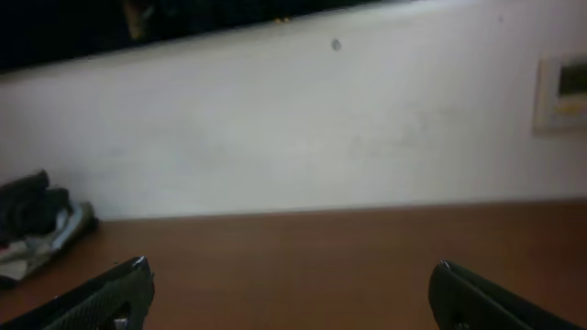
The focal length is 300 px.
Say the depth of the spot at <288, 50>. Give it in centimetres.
approx. 56.5 cm
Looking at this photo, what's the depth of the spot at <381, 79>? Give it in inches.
approx. 21.9 in
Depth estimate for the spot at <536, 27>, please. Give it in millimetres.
approx. 491 mm
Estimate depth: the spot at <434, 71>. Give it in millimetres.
approx. 537 mm
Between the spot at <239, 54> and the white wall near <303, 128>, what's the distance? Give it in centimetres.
approx. 19.2 cm
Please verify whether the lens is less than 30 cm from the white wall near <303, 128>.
no
